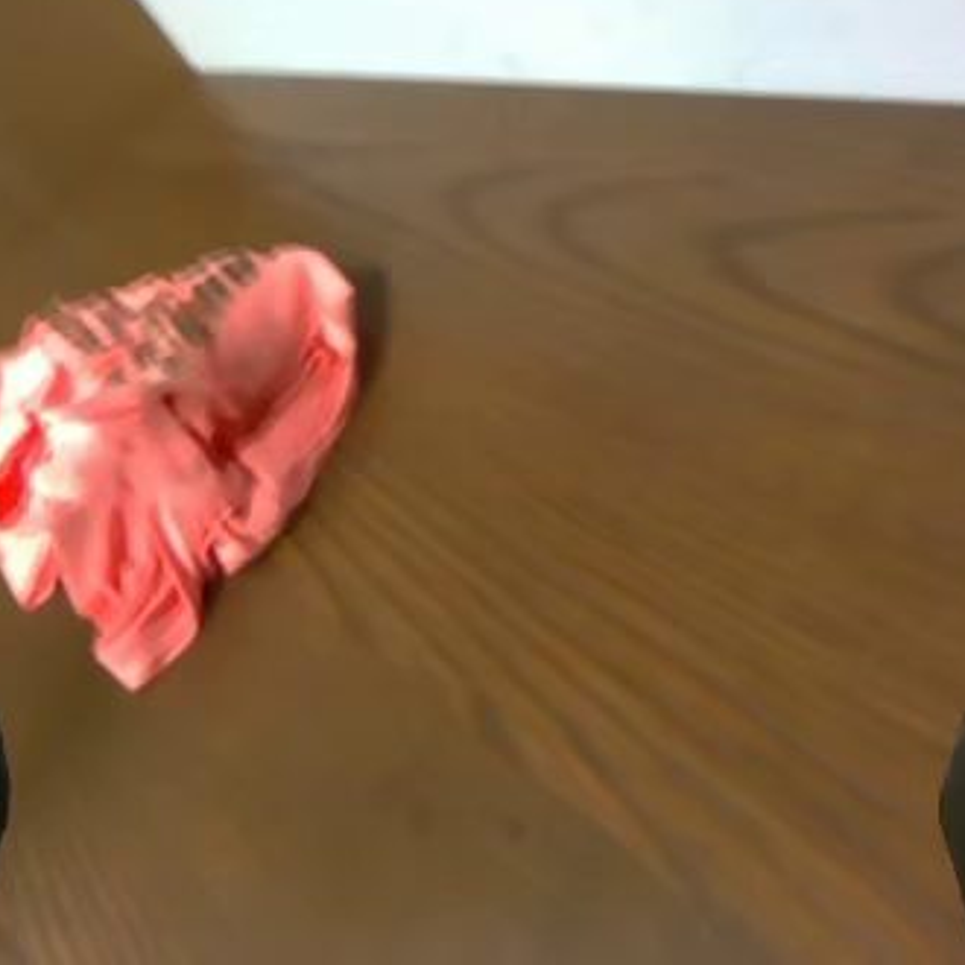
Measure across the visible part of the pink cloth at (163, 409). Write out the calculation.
True span ≈ 25.3 cm
Opposite edges: (17, 596), (291, 247)
Apparent span = sqrt((291 - 17)^2 + (596 - 247)^2) = 444 px
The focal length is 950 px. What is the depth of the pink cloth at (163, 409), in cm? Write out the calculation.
Distance = focal length * true span / apparent span = 950 * 25.3 / 444 = 54.1 cm
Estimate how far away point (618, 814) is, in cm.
31.0
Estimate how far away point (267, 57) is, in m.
0.844
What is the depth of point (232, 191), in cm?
75.5
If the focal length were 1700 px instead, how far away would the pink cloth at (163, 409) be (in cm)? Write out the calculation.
Distance = focal length * true span / apparent span = 1700 * 25.3 / 444 = 96.9 cm
